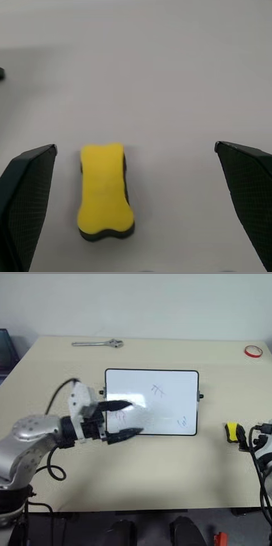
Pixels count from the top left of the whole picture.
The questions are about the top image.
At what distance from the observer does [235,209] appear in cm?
9.4

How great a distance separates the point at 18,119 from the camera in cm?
22.9

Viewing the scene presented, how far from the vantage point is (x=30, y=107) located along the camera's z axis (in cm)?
24.0

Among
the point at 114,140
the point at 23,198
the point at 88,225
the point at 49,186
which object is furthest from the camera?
the point at 114,140

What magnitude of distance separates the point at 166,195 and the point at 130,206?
27 mm

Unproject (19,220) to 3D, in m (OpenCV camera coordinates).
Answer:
(-0.032, 0.023, 0.064)

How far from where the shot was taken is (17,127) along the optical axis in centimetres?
22.2

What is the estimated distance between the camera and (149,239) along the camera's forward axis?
0.16 meters

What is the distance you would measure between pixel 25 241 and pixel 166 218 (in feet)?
0.39

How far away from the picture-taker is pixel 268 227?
0.246 ft

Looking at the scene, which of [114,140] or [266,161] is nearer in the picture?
[266,161]

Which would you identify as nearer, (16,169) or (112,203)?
(16,169)

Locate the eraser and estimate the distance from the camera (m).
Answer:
(104, 189), 0.169 m

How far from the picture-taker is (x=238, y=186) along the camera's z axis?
0.298 feet

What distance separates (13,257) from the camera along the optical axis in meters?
0.06

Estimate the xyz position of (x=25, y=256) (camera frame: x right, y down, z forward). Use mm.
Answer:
(-31, 34, 67)

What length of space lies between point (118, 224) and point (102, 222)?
0.01m

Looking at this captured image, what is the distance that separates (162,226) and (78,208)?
0.199 ft
